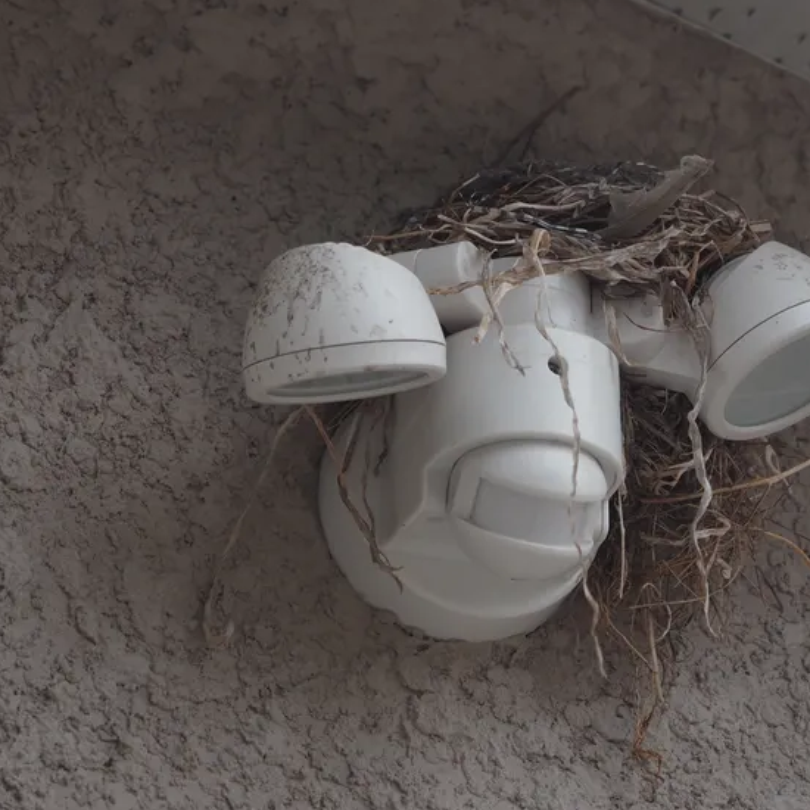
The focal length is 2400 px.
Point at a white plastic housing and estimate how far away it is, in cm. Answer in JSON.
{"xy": [489, 474], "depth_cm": 112.4}
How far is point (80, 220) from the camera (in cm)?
126.0
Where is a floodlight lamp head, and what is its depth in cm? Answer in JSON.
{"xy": [339, 329], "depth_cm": 109.1}
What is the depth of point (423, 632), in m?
1.255
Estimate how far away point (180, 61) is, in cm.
129.6
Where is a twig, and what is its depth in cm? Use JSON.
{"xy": [801, 464], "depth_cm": 124.3}
